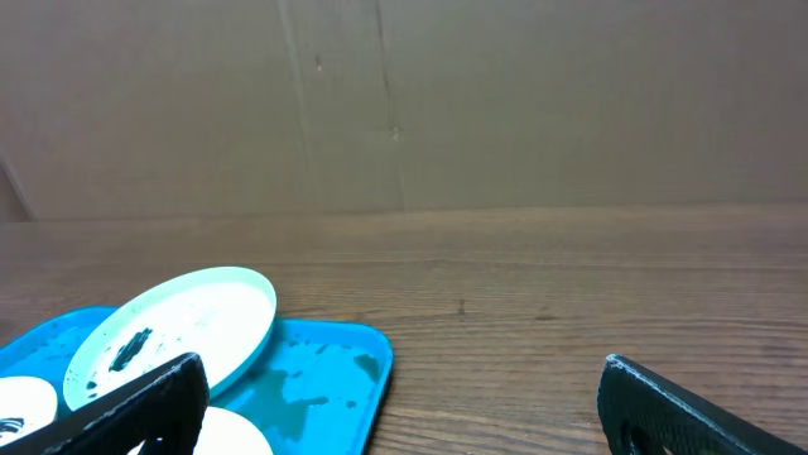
What is the projected distance from the fingertips to the white plate at (203, 315) along the approach direction?
1. 50.9 centimeters
2. 27.2 centimeters
2
How far should you strafe to line up with the white plate at (203, 315)?
1. right 20.5 centimeters
2. left 20.5 centimeters
2
Is the fingertip distance to the turquoise tray at (307, 393) shorter than 13 centimeters?
1. Yes
2. No
2
